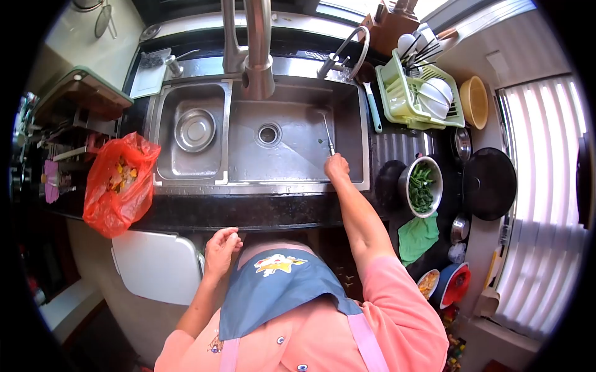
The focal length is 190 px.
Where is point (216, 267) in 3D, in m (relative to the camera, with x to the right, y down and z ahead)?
(-0.184, 0.185, 0.352)

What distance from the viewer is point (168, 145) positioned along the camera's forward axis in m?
0.553

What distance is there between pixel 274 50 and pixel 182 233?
0.668 meters

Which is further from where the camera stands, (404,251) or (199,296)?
(404,251)

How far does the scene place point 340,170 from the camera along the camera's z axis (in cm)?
56.4

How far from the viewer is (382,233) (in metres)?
0.363

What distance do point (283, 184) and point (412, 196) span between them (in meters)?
0.459

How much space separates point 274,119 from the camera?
0.771 meters

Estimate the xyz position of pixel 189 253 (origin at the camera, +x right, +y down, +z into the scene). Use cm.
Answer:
(-33.3, 21.4, 46.4)

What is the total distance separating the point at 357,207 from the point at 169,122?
0.681 metres

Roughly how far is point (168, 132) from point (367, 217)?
0.694 meters

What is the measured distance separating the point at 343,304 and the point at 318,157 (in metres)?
0.642

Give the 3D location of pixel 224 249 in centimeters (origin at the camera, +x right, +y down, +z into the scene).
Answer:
(-17.3, 15.3, 38.3)

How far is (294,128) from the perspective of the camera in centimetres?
79.4

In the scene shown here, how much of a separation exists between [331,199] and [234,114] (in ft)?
1.668

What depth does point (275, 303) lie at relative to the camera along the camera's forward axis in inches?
9.07

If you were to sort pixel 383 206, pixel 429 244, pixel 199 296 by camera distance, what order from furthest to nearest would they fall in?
pixel 429 244 → pixel 383 206 → pixel 199 296

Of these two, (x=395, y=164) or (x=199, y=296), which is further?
(x=395, y=164)

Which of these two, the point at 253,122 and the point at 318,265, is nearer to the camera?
the point at 318,265

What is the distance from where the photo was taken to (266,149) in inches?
29.98

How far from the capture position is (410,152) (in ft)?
4.554

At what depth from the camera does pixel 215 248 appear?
385 mm

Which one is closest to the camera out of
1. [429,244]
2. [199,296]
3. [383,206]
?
[199,296]
